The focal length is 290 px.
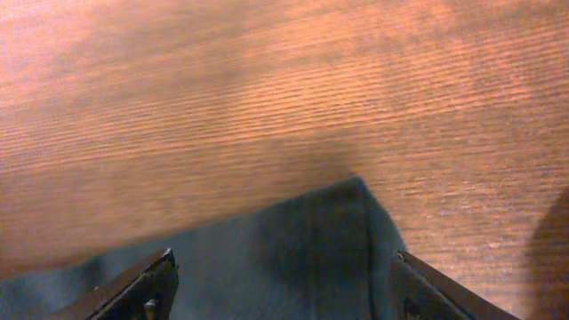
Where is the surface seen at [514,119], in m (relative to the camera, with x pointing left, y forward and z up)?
(-0.101, 0.124, 0.017)

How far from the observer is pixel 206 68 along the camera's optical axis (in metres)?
0.162

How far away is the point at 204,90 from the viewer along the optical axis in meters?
0.158

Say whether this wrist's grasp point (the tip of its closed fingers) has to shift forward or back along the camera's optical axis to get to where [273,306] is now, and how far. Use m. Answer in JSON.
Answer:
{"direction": "forward", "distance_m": 0.025}

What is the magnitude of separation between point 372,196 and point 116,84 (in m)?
0.158

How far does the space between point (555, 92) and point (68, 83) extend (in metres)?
0.259

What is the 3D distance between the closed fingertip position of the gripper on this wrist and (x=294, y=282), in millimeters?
32

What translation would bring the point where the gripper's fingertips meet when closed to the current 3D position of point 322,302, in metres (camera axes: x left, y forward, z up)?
(-0.017, 0.022, -0.024)

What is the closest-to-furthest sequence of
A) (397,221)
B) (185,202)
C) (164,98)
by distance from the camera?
(397,221)
(185,202)
(164,98)

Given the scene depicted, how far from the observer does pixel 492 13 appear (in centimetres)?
14.1

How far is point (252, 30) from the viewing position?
0.164 m

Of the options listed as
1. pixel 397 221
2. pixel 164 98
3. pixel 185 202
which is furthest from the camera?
pixel 164 98

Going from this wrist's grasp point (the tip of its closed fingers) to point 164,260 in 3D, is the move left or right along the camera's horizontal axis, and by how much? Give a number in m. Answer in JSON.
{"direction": "left", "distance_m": 0.035}

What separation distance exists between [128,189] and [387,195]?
0.127 meters

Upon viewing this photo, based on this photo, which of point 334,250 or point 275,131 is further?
point 275,131

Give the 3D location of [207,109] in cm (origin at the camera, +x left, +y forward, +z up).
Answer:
(4.0, 15.4, 2.6)

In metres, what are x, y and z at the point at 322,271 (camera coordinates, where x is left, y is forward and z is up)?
(-0.017, 0.120, -0.047)

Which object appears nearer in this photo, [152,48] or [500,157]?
[500,157]

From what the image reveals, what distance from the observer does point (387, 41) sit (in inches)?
5.78

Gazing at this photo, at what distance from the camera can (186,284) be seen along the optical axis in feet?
0.424

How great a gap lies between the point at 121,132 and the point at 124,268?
0.073 m

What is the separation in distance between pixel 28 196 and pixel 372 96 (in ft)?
0.631

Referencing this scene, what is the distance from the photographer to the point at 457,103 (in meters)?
0.131

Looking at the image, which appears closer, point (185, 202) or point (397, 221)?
point (397, 221)

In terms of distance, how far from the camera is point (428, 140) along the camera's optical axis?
5.05 inches

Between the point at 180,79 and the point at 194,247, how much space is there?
0.093m

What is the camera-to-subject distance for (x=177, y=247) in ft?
0.442
